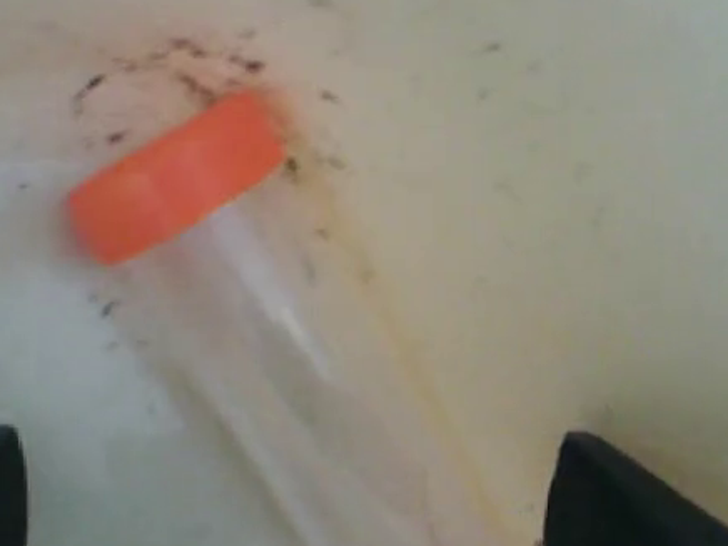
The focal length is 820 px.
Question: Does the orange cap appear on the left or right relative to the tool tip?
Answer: left

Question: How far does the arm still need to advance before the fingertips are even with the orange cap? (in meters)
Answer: 0.011

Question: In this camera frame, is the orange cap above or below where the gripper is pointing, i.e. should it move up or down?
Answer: up

